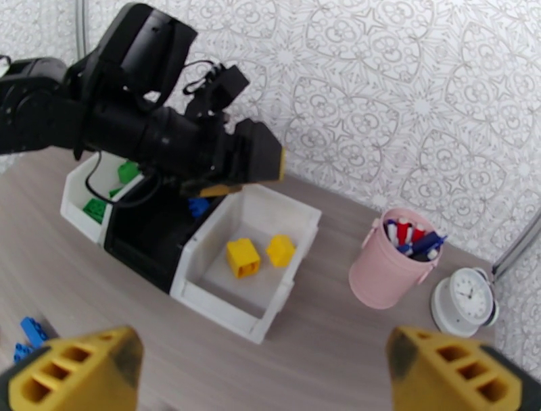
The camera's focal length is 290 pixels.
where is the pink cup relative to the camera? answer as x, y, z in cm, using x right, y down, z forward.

[14.2, 8.2, 32.3]

